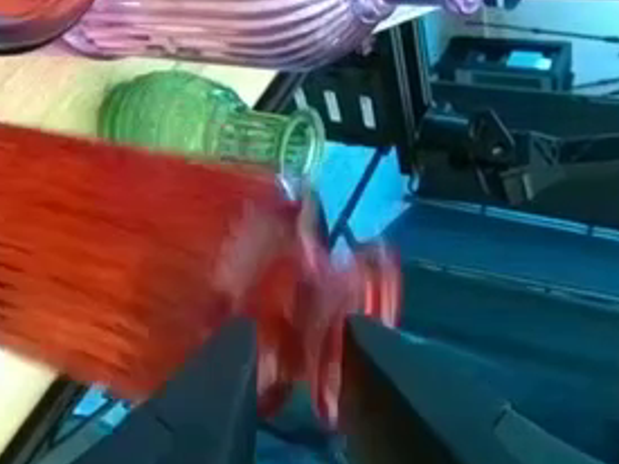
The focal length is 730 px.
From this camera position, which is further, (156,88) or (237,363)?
(156,88)

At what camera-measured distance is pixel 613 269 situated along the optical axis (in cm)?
301.2

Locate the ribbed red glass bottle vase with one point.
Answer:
(30, 244)

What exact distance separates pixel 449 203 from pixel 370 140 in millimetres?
2509

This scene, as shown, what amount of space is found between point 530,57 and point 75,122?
3.450m

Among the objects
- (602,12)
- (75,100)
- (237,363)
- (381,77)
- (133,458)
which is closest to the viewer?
(133,458)

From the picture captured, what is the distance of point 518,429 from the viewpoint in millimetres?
73

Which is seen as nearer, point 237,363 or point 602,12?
point 237,363

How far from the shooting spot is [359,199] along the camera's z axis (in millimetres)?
2876

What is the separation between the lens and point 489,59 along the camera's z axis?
11.715 feet

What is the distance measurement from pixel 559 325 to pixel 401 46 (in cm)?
222.0

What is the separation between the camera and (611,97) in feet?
11.756

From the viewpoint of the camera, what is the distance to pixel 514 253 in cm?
308.3

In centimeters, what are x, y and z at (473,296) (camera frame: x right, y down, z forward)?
(61.9, 24.6, 289.6)

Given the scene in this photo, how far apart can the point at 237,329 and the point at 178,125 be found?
344mm

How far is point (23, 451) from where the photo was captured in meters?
0.446

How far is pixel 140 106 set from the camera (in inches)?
17.21

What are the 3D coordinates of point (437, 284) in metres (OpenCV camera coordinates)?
(0.491, 0.207, 2.947)
